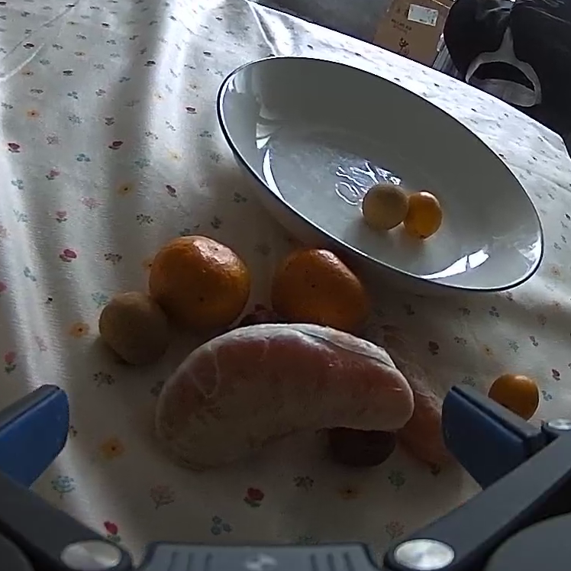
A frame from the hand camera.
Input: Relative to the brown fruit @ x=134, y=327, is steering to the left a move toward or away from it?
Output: toward
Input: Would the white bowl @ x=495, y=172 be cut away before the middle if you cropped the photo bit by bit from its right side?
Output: yes
